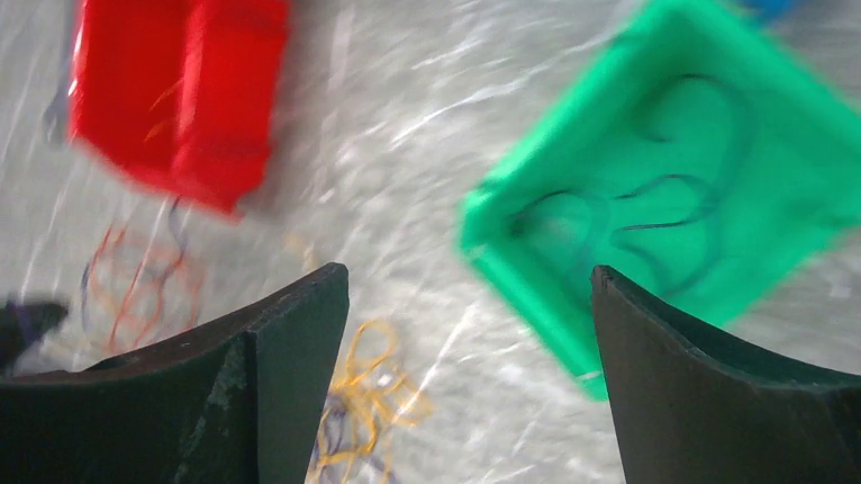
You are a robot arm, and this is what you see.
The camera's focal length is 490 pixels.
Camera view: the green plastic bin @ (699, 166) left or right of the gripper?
Right.
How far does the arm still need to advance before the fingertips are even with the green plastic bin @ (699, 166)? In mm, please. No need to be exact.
112 millimetres.
